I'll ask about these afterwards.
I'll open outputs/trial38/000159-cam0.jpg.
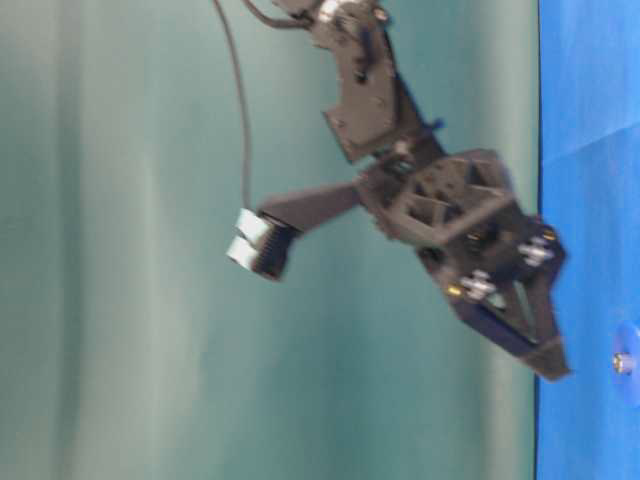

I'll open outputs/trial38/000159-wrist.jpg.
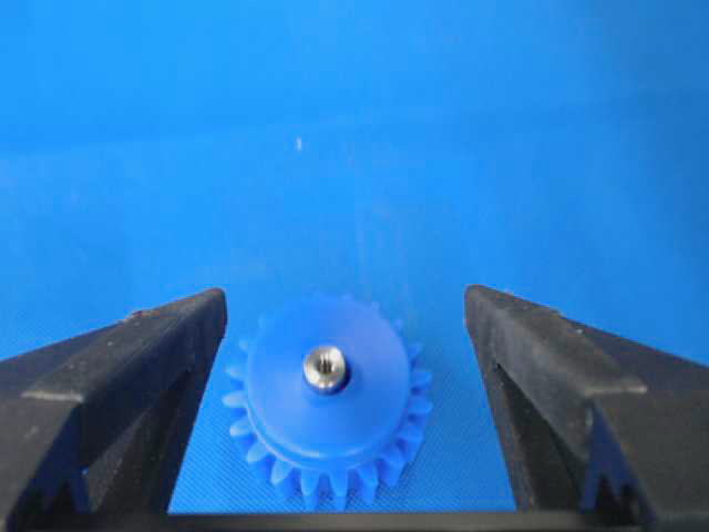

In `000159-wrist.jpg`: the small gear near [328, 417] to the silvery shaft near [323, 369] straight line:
13 mm
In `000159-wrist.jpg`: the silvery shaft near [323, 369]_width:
12 mm
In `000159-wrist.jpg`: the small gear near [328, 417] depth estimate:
202 mm
